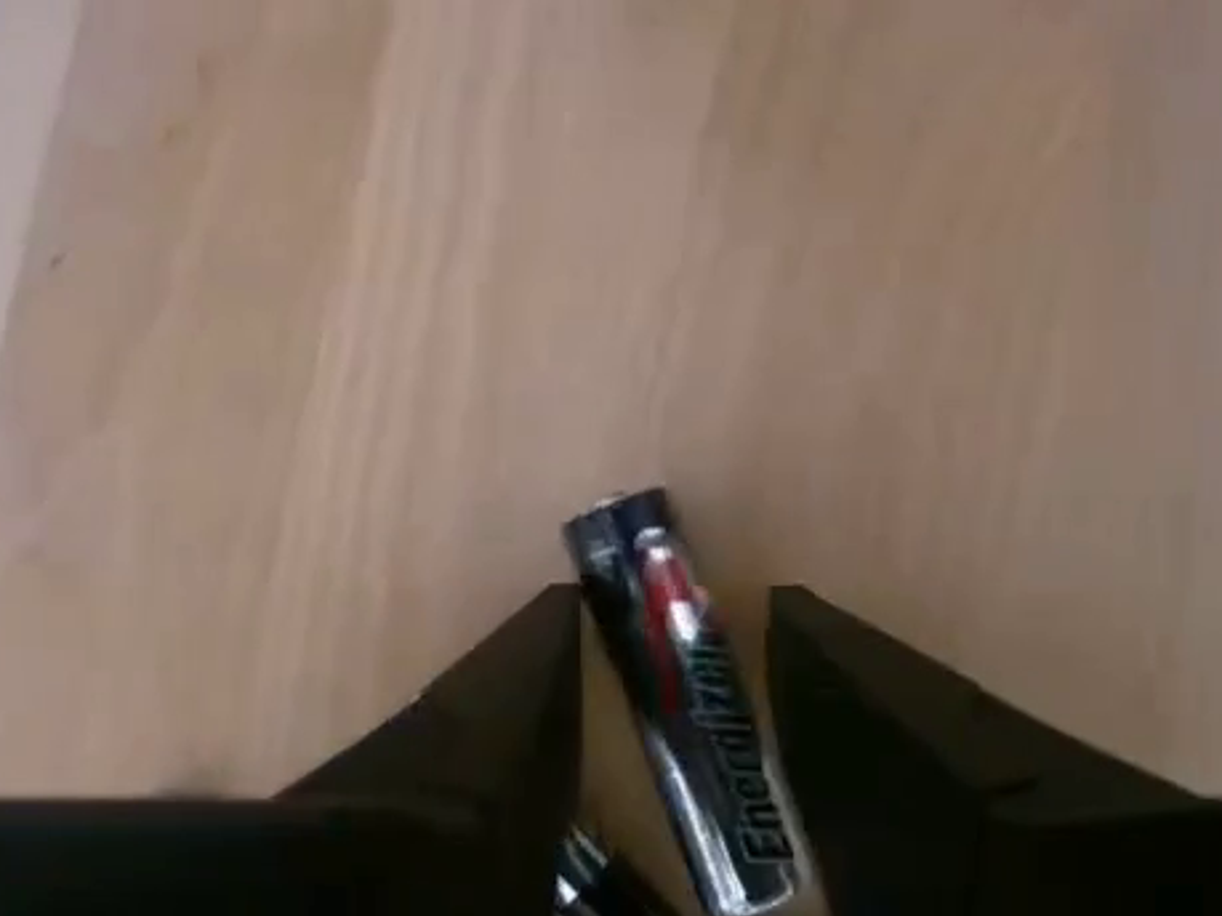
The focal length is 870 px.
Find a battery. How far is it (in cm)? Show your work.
Location: (664, 637)
Edge pixels: (638, 723), (740, 684)
Size in the image = √((740 − 638)² + (723 − 684)²) = 109 px
Physical size ≈ 1.3 cm
Distance from the camera = focal length × physical size / size in the image = 870 × 1.3 / 109 = 10.4 cm
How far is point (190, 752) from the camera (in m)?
0.115
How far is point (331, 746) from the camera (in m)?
0.113
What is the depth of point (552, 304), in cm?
11.2
